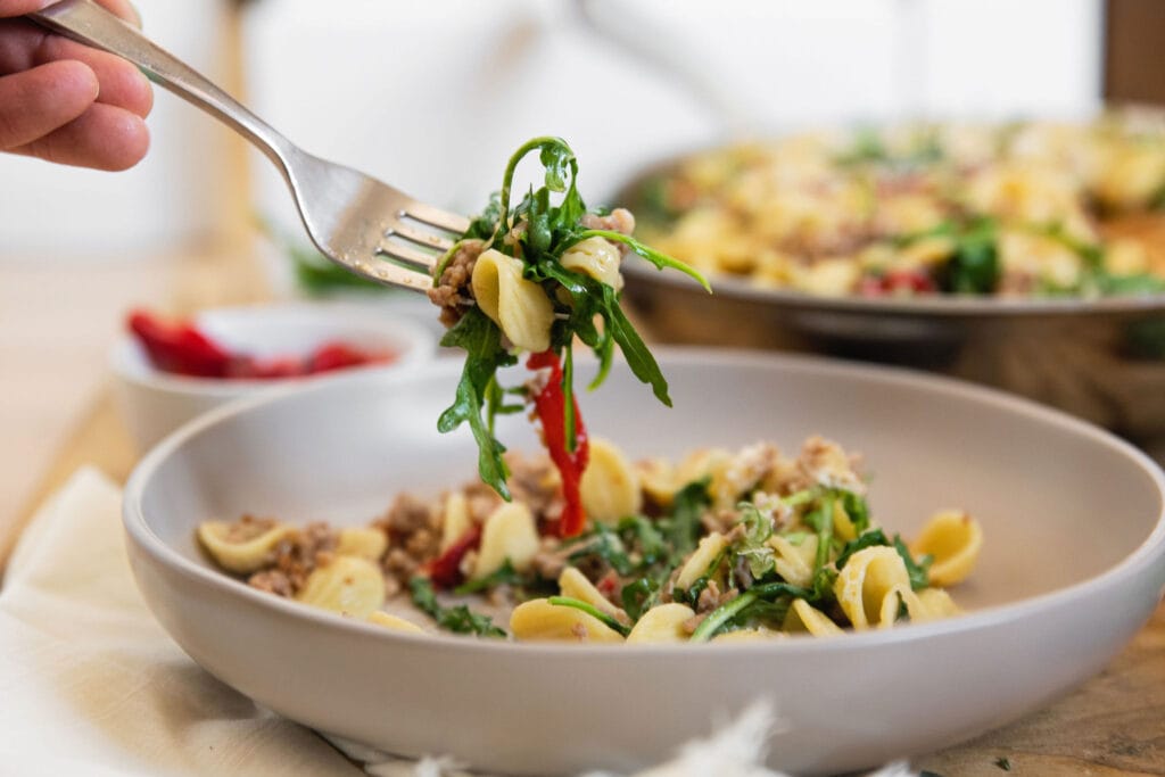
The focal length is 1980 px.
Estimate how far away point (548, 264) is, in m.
0.44
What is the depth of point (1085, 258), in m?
0.66
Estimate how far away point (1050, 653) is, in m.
0.40
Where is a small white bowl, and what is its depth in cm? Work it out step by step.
Location: (254, 338)
Opposite edges: (114, 394), (424, 327)
Size in pixels = sqrt((424 - 114)^2 + (394 - 327)^2) = 317 px
True size: about 10.2 cm
Depth = focal length * true size / size in pixels = 1980 * 10.2 / 317 = 63.7 cm
